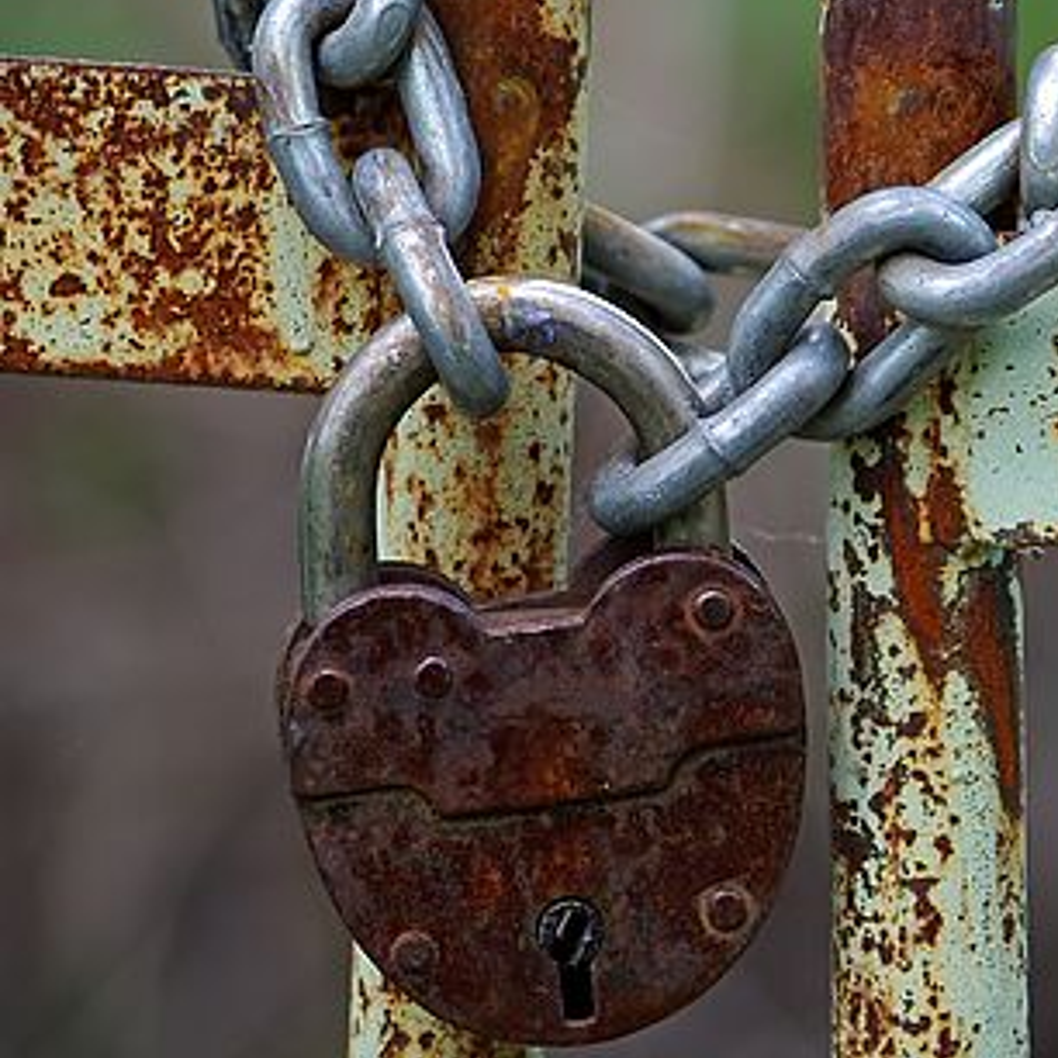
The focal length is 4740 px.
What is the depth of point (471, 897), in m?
0.82
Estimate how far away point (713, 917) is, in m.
0.82
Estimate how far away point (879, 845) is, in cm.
84.9
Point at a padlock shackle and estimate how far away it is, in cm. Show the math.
Location: (413, 375)
Edges: (302, 485), (669, 350)
Apparent size = √((669 − 302)² + (485 − 350)²) = 391 px
Real size ≈ 6.7 cm
Distance from the camera = focal length × real size ÷ apparent size = 4740 × 6.7 ÷ 391 = 81.2 cm
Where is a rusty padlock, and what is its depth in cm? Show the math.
Location: (537, 724)
Edges: (475, 288), (592, 1042)
Apparent size = √((592 − 475)² + (1042 − 288)²) = 763 px
Real size ≈ 13.1 cm
Distance from the camera = focal length × real size ÷ apparent size = 4740 × 13.1 ÷ 763 = 81.4 cm
